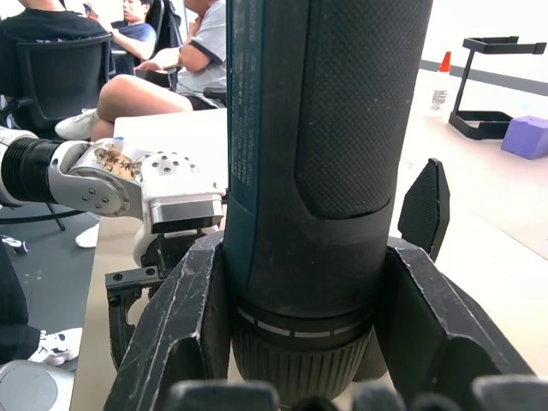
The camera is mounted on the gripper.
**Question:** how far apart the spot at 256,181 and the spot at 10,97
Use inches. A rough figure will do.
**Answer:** 64

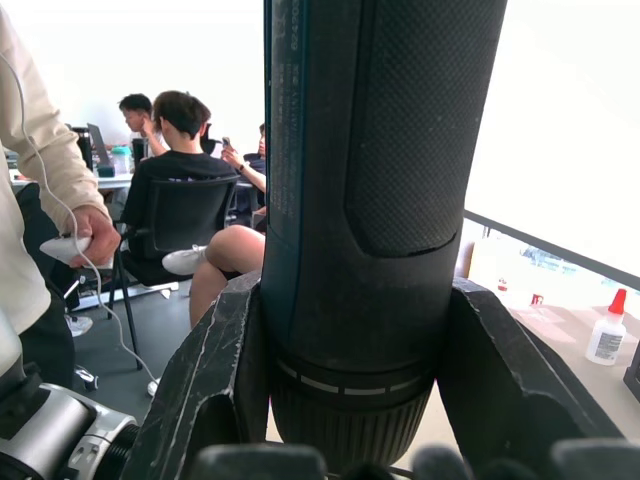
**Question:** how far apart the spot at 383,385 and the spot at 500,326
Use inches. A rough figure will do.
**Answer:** 1

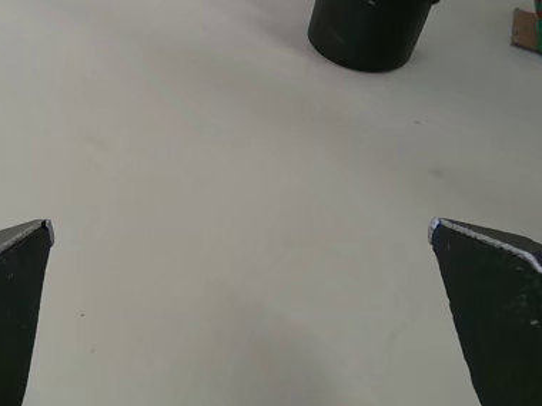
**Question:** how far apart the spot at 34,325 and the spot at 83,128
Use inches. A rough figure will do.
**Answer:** 5

